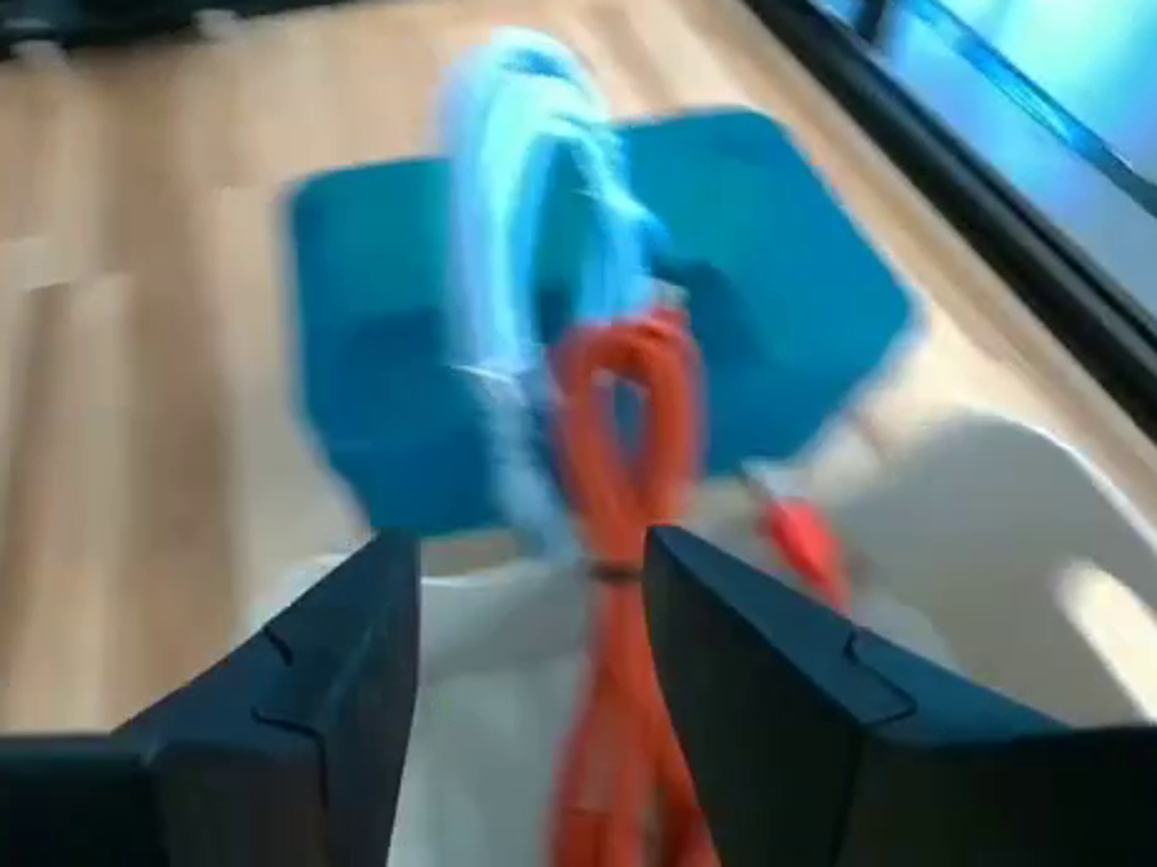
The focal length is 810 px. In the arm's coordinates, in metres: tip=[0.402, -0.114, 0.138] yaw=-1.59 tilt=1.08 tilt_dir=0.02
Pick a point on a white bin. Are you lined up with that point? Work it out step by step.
White bin: at (1020, 580)
Where the gripper would land if lowered vertically: (544, 798)
Offset right in the image: about 0.125 m
Offset up in the image: about 0.046 m
Image right, in the arm's axes = (cos(yaw), sin(yaw)) = (cos(-1.59), sin(-1.59)) = (-0.019, -1.000)
Image up, in the arm's axes = (-sin(yaw), cos(yaw)) = (1.000, -0.019)
Move = offset right * image right + offset up * image up = 0.125 * (-0.019, -1.000) + 0.046 * (1.000, -0.019) = (0.044, -0.126) m
New position = tip + move = (0.402, -0.114) + (0.044, -0.126) = (0.446, -0.240) m
Length of the move = sqrt(0.044^2 + (-0.126)^2) = 0.133 m
Lined up (within 0.02 m)? 0.133 >= 0.02, so no
